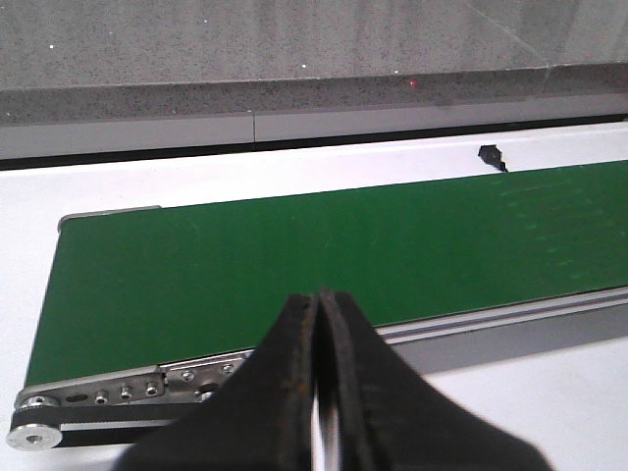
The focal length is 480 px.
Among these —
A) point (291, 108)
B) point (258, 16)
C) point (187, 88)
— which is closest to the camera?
point (187, 88)

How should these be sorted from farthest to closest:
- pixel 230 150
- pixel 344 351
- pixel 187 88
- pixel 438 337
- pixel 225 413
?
pixel 230 150, pixel 187 88, pixel 438 337, pixel 344 351, pixel 225 413

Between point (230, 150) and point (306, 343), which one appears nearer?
point (306, 343)

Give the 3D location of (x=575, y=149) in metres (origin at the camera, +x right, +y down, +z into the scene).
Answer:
(0.338, -0.083, 0.630)

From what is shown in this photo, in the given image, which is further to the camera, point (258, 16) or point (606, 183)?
point (258, 16)

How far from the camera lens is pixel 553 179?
456 mm

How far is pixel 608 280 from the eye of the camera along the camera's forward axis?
1.202ft

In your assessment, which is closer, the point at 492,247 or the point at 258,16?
the point at 492,247

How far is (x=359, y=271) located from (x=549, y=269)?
0.147 meters

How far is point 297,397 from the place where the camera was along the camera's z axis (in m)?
0.072

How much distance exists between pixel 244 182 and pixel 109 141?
164 millimetres

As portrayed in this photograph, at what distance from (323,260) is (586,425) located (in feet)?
0.724

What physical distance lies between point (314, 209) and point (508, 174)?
19.6 cm

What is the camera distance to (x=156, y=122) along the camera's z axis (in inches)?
21.88

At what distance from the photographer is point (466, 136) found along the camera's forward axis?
0.644 m

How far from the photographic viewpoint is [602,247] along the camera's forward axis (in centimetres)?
39.2

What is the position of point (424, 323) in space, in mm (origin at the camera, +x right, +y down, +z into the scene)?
(76, 76, 333)

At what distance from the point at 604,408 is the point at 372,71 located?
404 mm

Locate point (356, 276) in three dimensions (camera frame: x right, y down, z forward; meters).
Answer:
(0.031, 0.047, 0.359)

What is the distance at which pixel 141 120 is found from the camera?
21.64 inches

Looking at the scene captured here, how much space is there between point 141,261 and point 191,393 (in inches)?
4.19

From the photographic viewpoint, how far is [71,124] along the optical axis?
1.754 feet

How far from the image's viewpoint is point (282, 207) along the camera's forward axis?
16.30 inches
